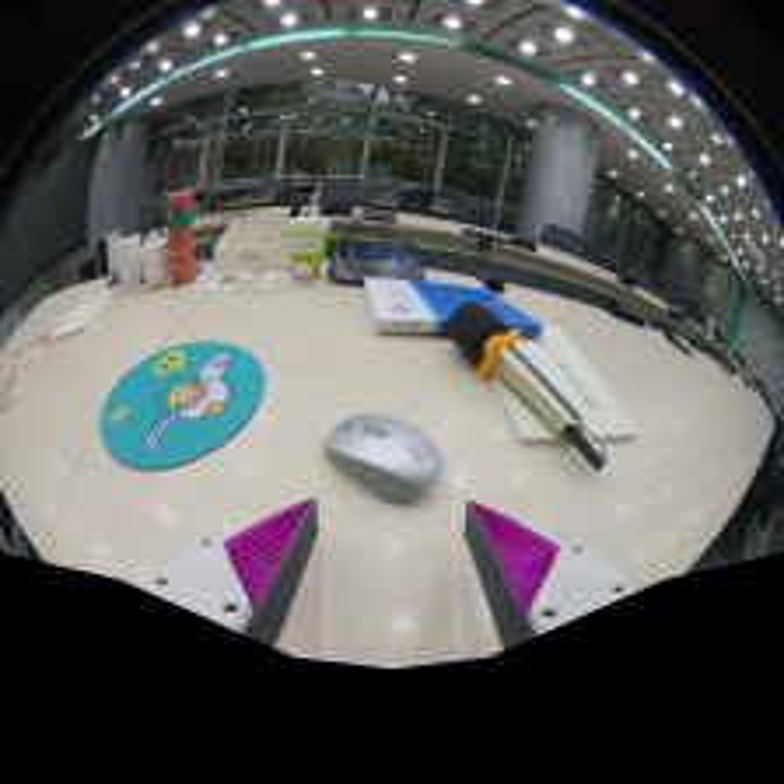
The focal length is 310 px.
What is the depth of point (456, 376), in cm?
38.5
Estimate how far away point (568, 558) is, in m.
0.089
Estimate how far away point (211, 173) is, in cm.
341.2
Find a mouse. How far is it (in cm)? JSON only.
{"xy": [390, 460], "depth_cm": 22.4}
